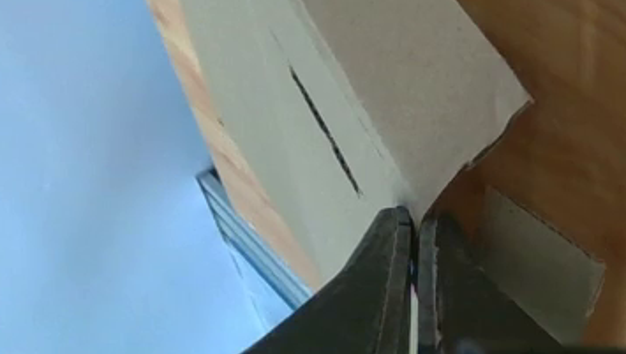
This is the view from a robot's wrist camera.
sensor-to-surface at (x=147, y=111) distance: 65.0 centimeters
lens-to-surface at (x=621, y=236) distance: 21.0 centimeters
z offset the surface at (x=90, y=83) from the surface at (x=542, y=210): 37.2 centimeters
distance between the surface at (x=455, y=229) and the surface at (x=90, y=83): 53.1 centimeters
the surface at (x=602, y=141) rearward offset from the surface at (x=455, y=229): 7.0 centimeters
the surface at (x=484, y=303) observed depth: 9.2 centimeters
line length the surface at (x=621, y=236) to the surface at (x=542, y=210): 3.3 centimeters
